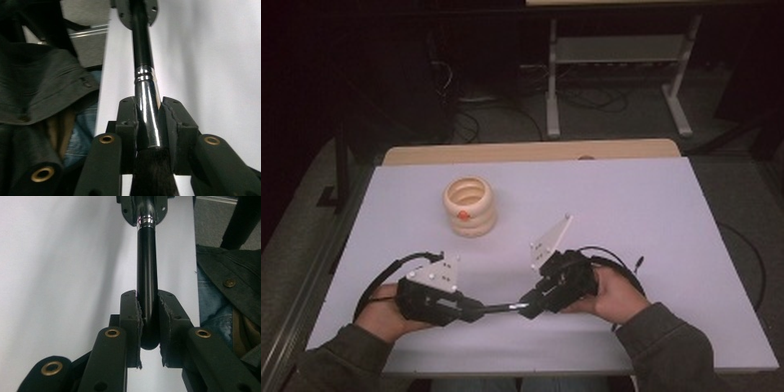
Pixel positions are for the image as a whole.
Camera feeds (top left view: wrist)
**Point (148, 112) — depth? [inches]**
3.6 inches

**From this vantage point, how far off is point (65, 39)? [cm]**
42.1 centimetres

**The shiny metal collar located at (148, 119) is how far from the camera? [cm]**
9.1 centimetres

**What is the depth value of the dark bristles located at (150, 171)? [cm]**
7.5 centimetres

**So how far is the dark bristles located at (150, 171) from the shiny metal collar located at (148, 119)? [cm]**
2.6 centimetres

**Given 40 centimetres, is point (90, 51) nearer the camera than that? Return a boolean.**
false

